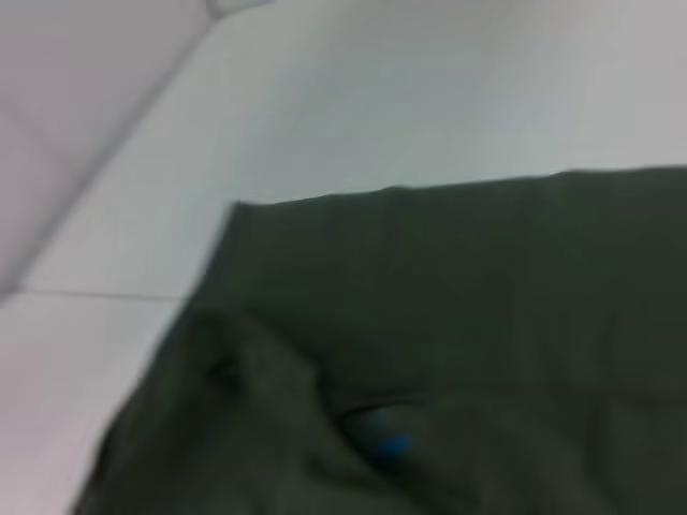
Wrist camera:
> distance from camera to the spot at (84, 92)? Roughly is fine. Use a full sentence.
The depth of the spot at (84, 92) is 95 centimeters.
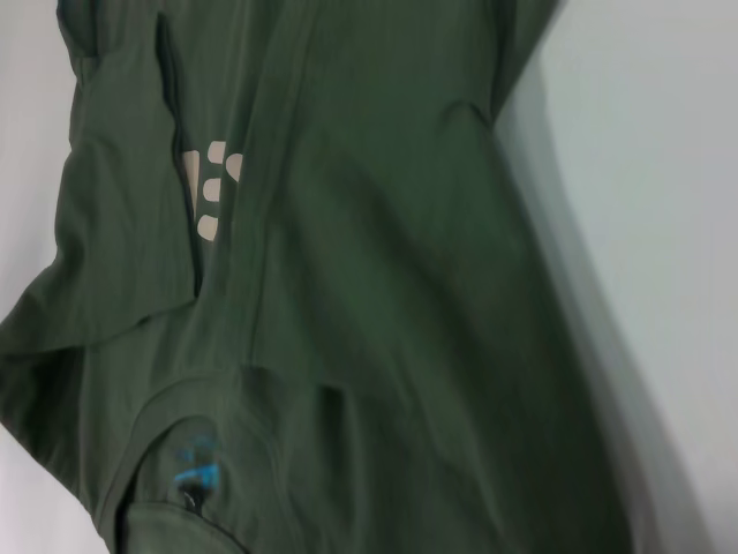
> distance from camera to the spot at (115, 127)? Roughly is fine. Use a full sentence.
The depth of the spot at (115, 127) is 46 centimeters.
